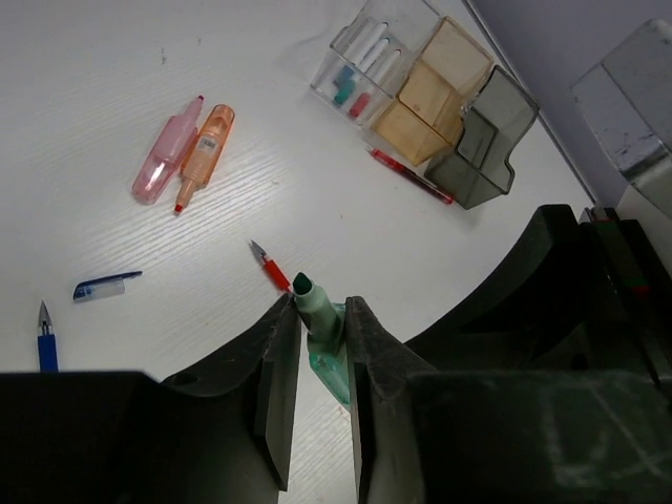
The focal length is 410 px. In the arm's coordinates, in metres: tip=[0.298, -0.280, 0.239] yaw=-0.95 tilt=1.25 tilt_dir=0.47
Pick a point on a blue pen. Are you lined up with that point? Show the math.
Blue pen: pixel (45, 330)
Spot straight below the gripper: (224, 355)
Error right in the picture ~ -0.130 m
Error up in the picture ~ 0.013 m
Picture right, in the arm's axes = (cos(yaw), sin(yaw)) = (cos(-0.95), sin(-0.95)) = (0.582, -0.813)
Picture up, in the arm's axes = (-sin(yaw), cos(yaw)) = (0.813, 0.582)
Move = error right * picture right + error up * picture up = -0.130 * (0.582, -0.813) + 0.013 * (0.813, 0.582) = (-0.065, 0.113) m
New position = tip + move = (0.298, -0.280) + (-0.065, 0.113) = (0.233, -0.167) m
Length of the move = sqrt((-0.065)**2 + 0.113**2) = 0.130 m
Lined up (within 0.02 m)? 0.130 >= 0.02, so no
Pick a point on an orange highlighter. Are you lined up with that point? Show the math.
Orange highlighter: pixel (196, 170)
Spot straight below the gripper: (224, 355)
Error right in the picture ~ -0.040 m
Error up in the picture ~ 0.156 m
Picture right, in the arm's axes = (cos(yaw), sin(yaw)) = (cos(-0.95), sin(-0.95)) = (0.582, -0.813)
Picture up, in the arm's axes = (-sin(yaw), cos(yaw)) = (0.813, 0.582)
Move = error right * picture right + error up * picture up = -0.040 * (0.582, -0.813) + 0.156 * (0.813, 0.582) = (0.104, 0.123) m
New position = tip + move = (0.298, -0.280) + (0.104, 0.123) = (0.402, -0.157) m
Length of the move = sqrt(0.104**2 + 0.123**2) = 0.161 m
Lined up (within 0.02 m)? 0.161 >= 0.02, so no
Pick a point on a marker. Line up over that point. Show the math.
Marker: pixel (362, 100)
Spot straight below the gripper: (224, 355)
Error right in the picture ~ 0.123 m
Error up in the picture ~ 0.277 m
Picture right, in the arm's axes = (cos(yaw), sin(yaw)) = (cos(-0.95), sin(-0.95)) = (0.582, -0.813)
Picture up, in the arm's axes = (-sin(yaw), cos(yaw)) = (0.813, 0.582)
Move = error right * picture right + error up * picture up = 0.123 * (0.582, -0.813) + 0.277 * (0.813, 0.582) = (0.297, 0.061) m
New position = tip + move = (0.298, -0.280) + (0.297, 0.061) = (0.595, -0.219) m
Length of the move = sqrt(0.297**2 + 0.061**2) = 0.303 m
Lined up to begin with (within 0.02 m)? 0.303 >= 0.02, so no
